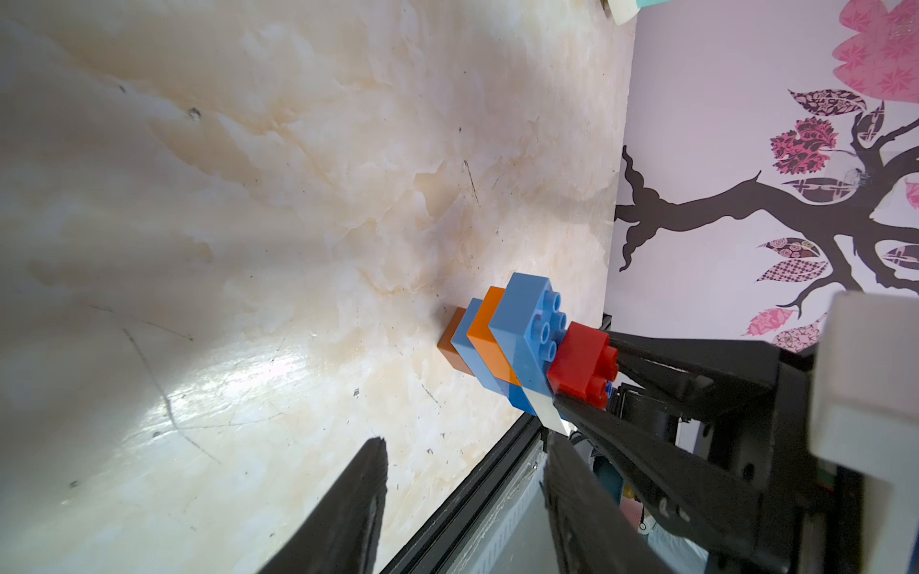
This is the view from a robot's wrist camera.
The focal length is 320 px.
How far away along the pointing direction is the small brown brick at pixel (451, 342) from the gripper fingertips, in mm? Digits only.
91
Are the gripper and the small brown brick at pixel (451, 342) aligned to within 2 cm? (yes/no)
No.
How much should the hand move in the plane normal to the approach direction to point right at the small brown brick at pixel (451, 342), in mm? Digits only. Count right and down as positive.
[-6, 31]
